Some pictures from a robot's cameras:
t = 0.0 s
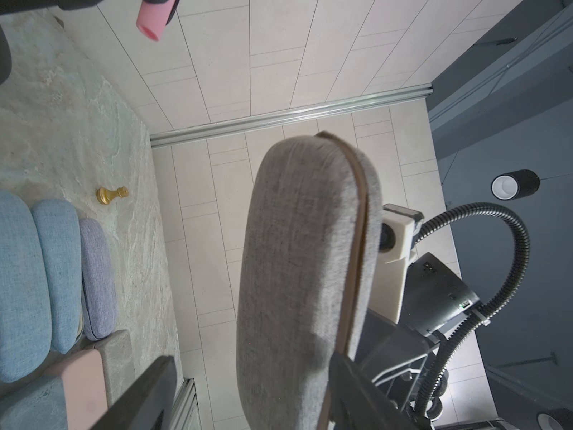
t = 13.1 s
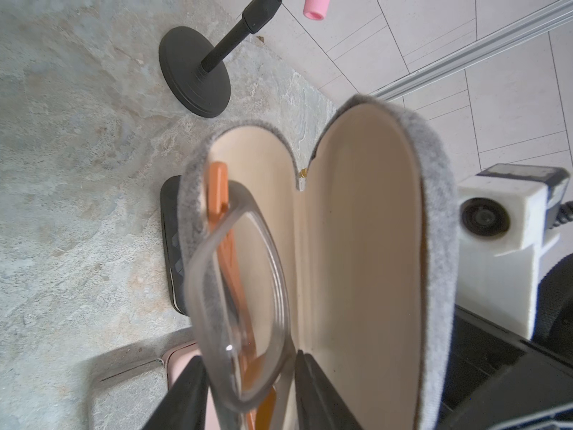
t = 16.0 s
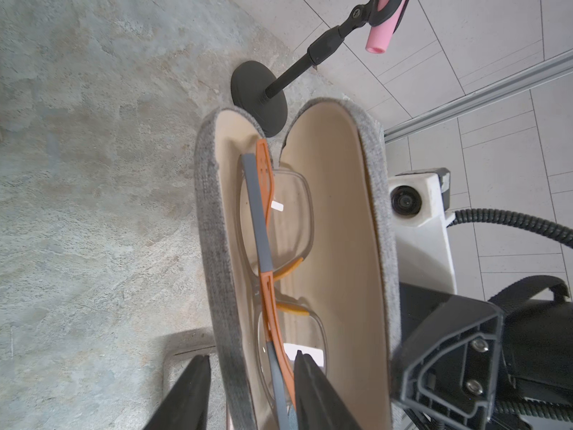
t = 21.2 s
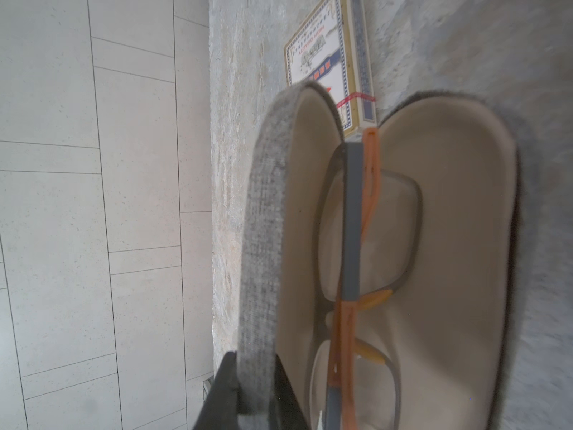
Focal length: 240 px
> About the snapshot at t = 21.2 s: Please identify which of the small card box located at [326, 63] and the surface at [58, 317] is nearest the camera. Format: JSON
{"result": "small card box located at [326, 63]"}
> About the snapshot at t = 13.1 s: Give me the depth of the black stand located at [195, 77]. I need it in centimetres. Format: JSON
{"result_cm": 32.6}
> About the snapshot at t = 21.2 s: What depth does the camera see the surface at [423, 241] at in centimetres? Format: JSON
{"result_cm": 14.1}
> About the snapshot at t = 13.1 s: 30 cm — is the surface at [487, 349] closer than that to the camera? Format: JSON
{"result": true}
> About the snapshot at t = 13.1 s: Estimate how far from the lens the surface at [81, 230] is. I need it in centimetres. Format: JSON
{"result_cm": 20.4}
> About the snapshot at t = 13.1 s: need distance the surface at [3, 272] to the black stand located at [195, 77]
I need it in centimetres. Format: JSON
{"result_cm": 29.3}
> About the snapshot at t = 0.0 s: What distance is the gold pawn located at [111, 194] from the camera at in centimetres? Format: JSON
{"result_cm": 38.3}
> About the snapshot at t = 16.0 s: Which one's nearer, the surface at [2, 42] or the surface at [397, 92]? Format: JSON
{"result": "surface at [2, 42]"}
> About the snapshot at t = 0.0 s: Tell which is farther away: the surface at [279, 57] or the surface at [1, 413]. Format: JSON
{"result": "surface at [279, 57]"}
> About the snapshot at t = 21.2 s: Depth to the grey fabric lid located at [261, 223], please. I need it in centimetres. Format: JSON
{"result_cm": 6.2}
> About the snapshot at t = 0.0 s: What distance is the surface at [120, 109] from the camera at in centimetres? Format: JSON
{"result_cm": 49.6}
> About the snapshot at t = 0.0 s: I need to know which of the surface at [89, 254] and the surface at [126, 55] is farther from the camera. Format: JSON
{"result": "surface at [126, 55]"}
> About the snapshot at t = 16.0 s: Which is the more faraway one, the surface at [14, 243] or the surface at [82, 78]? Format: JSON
{"result": "surface at [82, 78]"}
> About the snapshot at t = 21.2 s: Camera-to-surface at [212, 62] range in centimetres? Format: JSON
{"result_cm": 37.1}
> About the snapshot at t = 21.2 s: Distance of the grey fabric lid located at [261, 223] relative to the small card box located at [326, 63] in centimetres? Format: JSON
{"result_cm": 13.8}
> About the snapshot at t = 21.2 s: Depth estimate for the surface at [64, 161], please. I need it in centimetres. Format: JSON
{"result_cm": 31.2}
